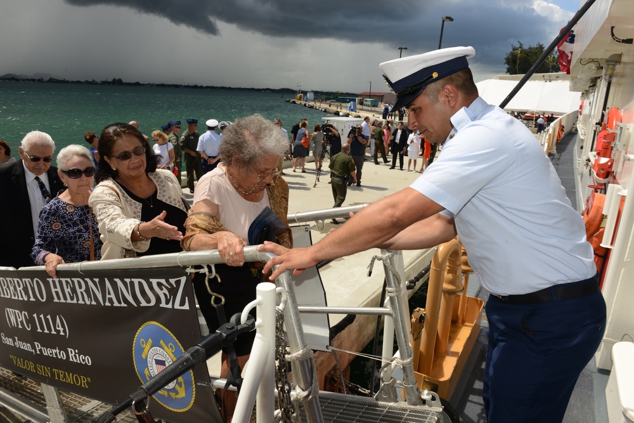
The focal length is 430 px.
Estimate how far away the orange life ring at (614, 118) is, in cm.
571.1
